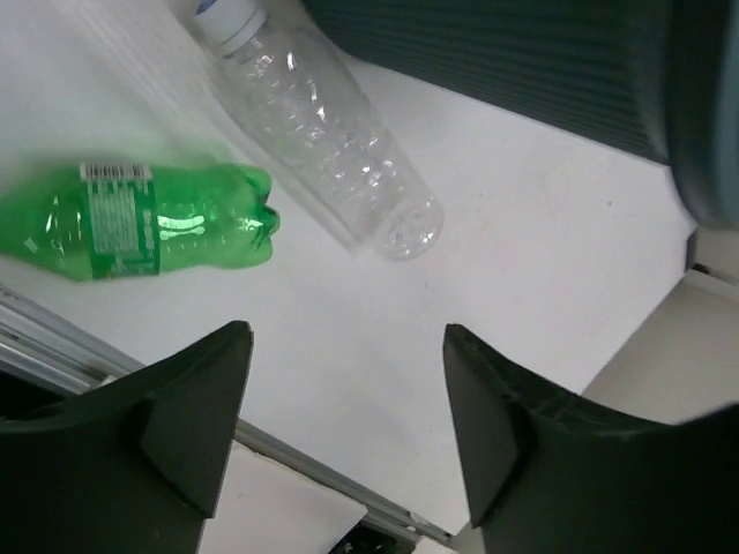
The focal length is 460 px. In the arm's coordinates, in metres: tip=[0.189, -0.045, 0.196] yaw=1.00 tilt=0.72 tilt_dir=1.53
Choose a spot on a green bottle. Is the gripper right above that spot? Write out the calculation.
Green bottle: at (86, 222)
Going straight down, the gripper lands at: (198, 207)
Error right in the image ≈ -0.053 m
Error up in the image ≈ 0.004 m
Image right, in the arm's axes = (cos(yaw), sin(yaw)) = (cos(1.00), sin(1.00)) = (0.540, 0.841)
Image up, in the arm's axes = (-sin(yaw), cos(yaw)) = (-0.841, 0.540)
Move = error right × image right + error up × image up = -0.053 × (0.540, 0.841) + 0.004 × (-0.841, 0.540) = (-0.032, -0.042) m
Goal = tip + move = (0.189, -0.045) + (-0.032, -0.042) = (0.157, -0.087) m
Distance to move = √((-0.032)² + (-0.042)²) = 0.053 m
Lined up (within 0.02 m)? 0.053 ≥ 0.02, so no
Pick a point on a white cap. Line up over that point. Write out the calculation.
White cap: at (229, 22)
Going straight down, the gripper lands at: (198, 207)
Error right in the image ≈ 0.049 m
Error up in the image ≈ 0.086 m
Image right, in the arm's axes = (cos(yaw), sin(yaw)) = (cos(1.00), sin(1.00)) = (0.540, 0.841)
Image up, in the arm's axes = (-sin(yaw), cos(yaw)) = (-0.841, 0.540)
Move = error right × image right + error up × image up = 0.049 × (0.540, 0.841) + 0.086 × (-0.841, 0.540) = (-0.046, 0.088) m
Goal = tip + move = (0.189, -0.045) + (-0.046, 0.088) = (0.143, 0.043) m
Distance to move = √((-0.046)² + 0.088²) = 0.099 m
Lined up before the move (within 0.02 m)? 0.099 ≥ 0.02, so no
